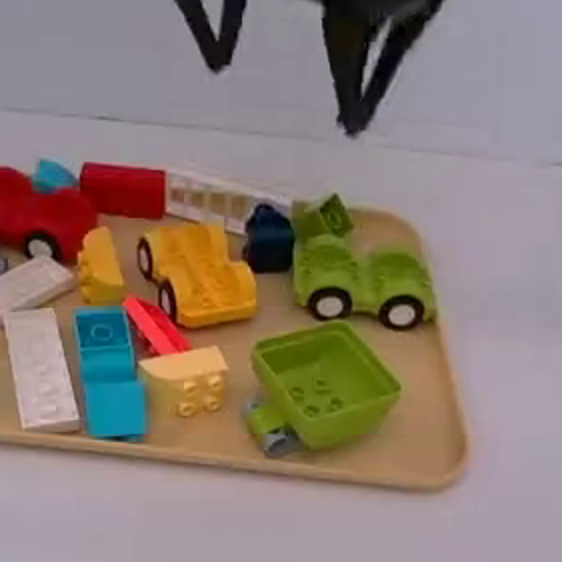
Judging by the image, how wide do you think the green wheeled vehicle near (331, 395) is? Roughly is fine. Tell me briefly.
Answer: To grasp the green wheeled vehicle near (331, 395), the gripper must open about 8 cm.
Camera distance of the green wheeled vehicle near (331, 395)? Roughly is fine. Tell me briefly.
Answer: The z-distance from the camera to the green wheeled vehicle near (331, 395) is 45 cm.
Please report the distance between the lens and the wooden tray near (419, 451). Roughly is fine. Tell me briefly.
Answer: The wooden tray near (419, 451) sits 45 cm from the camera.
